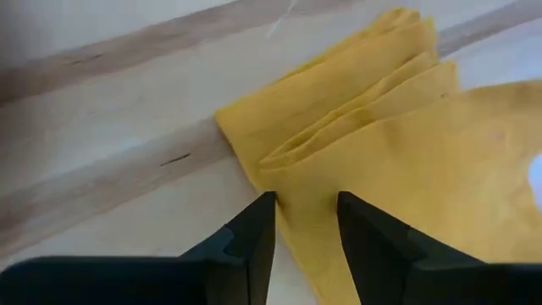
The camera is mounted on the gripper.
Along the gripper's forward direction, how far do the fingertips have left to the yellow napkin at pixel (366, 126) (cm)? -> 2.2
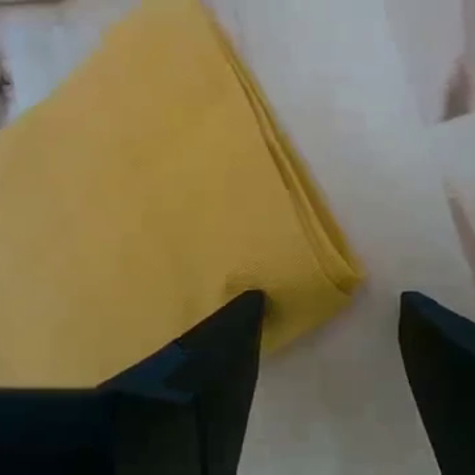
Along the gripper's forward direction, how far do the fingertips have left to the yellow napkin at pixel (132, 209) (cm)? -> 3.5
